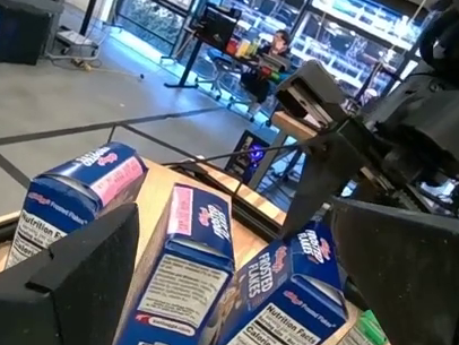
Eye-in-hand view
**So is the small blue cardboard cereal box at x=91, y=184 left of the fingers, or right of them?
A: left B: right**
A

**By how much should the gripper move forward to bring its tips level with the small blue cardboard cereal box at x=91, y=184?
A: 54 millimetres B: 81 millimetres**
B

